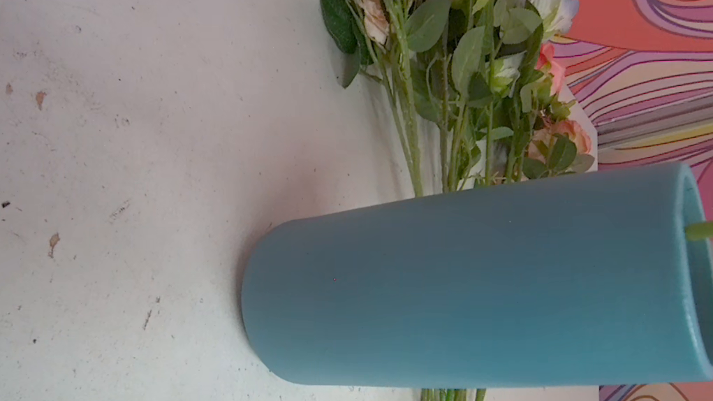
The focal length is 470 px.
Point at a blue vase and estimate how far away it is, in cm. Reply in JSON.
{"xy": [539, 283], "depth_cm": 16.4}
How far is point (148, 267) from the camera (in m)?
0.247
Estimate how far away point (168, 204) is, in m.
0.259
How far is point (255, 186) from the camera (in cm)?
30.2
